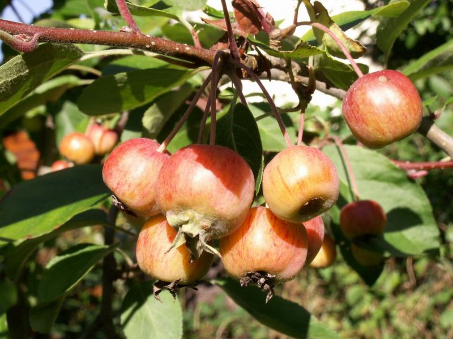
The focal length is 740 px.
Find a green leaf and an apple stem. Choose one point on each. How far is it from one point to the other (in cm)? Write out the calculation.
Green leaf: at (129, 90), depth ≈ 33.4 cm
Apple stem: at (214, 95), depth ≈ 26.6 cm
Offset across the image ≈ 4.1 cm
Depth offset = 33.4 - 26.6 = 6.8 cm
Distance = √(offset across the image² + depth offset²) = √(4.1² + 6.8²) = 7.9 cm
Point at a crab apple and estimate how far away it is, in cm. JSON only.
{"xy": [204, 193], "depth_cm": 23.8}
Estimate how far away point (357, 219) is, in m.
0.353
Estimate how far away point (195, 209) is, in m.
0.241
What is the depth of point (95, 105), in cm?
33.9
